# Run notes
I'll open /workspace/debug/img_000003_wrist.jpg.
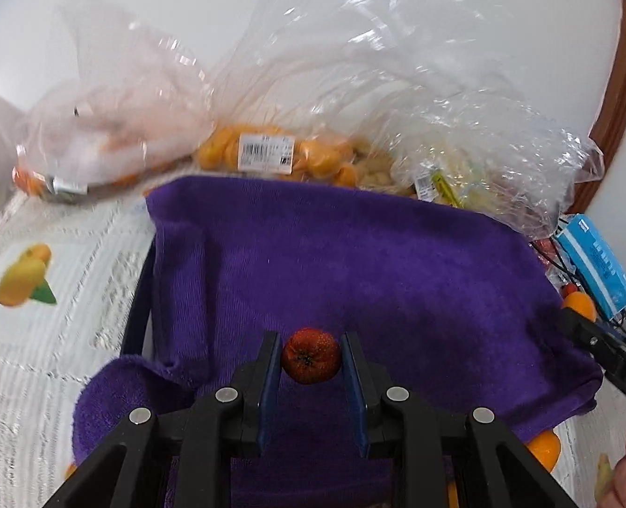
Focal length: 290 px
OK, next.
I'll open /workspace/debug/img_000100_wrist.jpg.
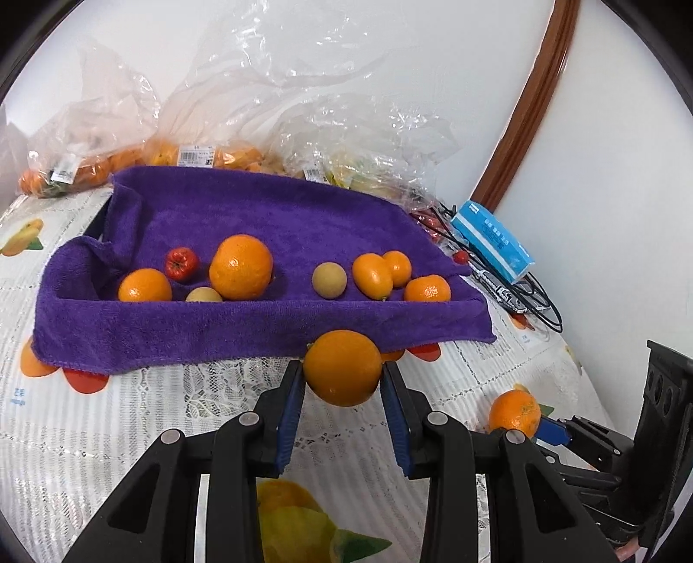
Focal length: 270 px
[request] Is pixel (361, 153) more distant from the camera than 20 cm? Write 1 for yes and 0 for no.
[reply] 1
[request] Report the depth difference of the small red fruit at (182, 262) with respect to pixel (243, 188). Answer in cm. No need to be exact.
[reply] -11
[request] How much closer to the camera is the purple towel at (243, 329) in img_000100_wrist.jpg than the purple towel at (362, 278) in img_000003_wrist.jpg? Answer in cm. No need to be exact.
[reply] 7
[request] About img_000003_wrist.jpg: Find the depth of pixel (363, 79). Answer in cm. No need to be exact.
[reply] 20
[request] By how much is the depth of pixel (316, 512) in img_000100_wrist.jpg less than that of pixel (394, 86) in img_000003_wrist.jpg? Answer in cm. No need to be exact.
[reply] 12
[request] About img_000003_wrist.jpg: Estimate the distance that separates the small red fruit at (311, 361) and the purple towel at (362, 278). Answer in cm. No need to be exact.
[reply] 11
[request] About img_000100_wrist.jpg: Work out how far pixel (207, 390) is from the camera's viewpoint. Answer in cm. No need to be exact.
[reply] 13
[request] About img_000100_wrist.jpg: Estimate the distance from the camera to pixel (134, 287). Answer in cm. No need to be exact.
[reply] 11
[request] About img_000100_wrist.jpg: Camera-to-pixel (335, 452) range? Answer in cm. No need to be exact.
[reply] 13
